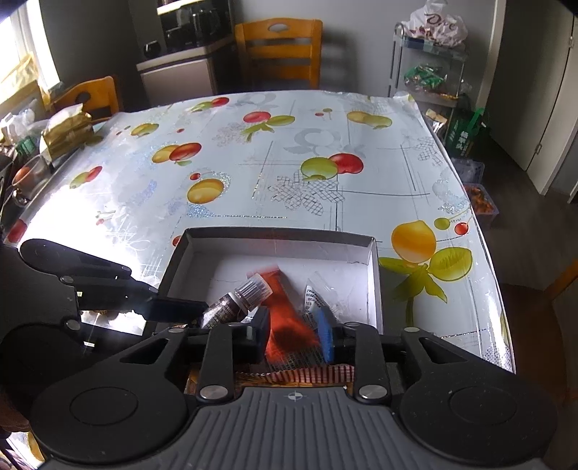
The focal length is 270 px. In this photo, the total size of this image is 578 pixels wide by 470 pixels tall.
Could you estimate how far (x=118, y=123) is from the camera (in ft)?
1.907

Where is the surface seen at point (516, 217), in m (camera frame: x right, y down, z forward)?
(1.414, -0.199, 1.280)

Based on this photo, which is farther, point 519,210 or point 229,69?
point 519,210

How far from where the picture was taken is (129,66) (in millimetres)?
1087

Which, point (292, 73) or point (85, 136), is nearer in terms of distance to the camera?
point (85, 136)

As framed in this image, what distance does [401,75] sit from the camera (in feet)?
3.487

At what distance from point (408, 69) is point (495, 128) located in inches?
57.84

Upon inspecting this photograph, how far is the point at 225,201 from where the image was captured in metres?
0.345

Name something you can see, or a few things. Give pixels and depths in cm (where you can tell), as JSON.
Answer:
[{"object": "clear printed wrapper", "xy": [314, 296]}, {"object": "shallow white box", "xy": [372, 282], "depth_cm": 23.8}, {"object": "orange-red snack packet", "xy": [285, 318]}]

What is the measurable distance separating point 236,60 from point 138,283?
4.671 ft

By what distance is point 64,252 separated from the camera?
0.426ft

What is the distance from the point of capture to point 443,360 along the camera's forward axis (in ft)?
0.225

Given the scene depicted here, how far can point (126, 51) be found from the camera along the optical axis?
1.020m

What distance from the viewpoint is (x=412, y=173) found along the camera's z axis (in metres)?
0.353

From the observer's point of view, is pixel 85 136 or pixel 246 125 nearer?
pixel 246 125

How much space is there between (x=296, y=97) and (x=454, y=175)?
0.402 meters

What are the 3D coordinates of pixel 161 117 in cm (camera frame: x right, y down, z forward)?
(-33.2, -32.6, 55.7)

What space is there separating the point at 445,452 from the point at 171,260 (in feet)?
0.844
